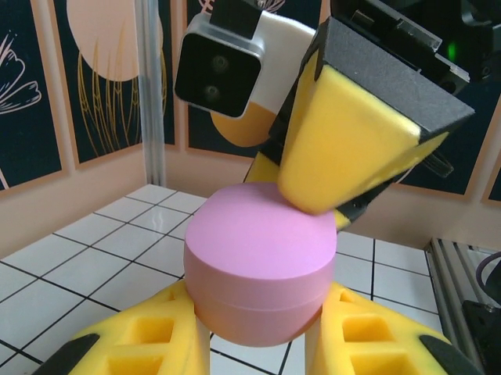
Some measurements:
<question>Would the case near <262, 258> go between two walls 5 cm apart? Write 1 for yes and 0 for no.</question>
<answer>1</answer>
